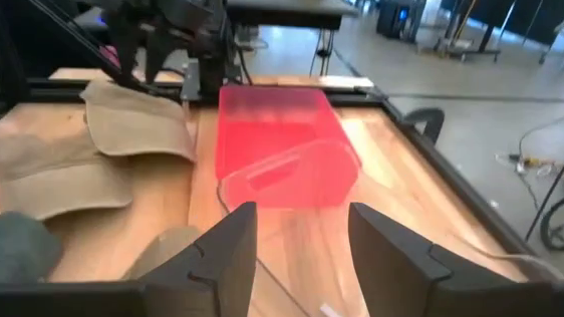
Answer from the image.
Checking: how far is the spot at (336,69) from my camera right now in centimeters? Answer in a sentence. The z-distance from the camera to the spot at (336,69) is 333.5 cm.
Distance, the spot at (164,86) to the spot at (321,13) in centimeters? Answer in a sentence. Going straight from the spot at (164,86) to the spot at (321,13) covers 48.8 cm.
I need to know if the spot at (406,281) is closer than 10 cm to the camera. yes
Can you measure the spot at (406,281) to the spot at (336,69) in centimeters? Answer in a sentence. The real-world distance between the spot at (406,281) and the spot at (336,69) is approximately 343.5 cm.
Tell me the distance between the camera and the spot at (164,86). (Unit: centimeters) Answer in a sentence. Relative to the camera, the spot at (164,86) sits at a depth of 67.2 cm.
Compute the depth of the spot at (312,15) in camera coordinates. (Unit: centimeters) Answer in a sentence. Relative to the camera, the spot at (312,15) sits at a depth of 89.8 cm.
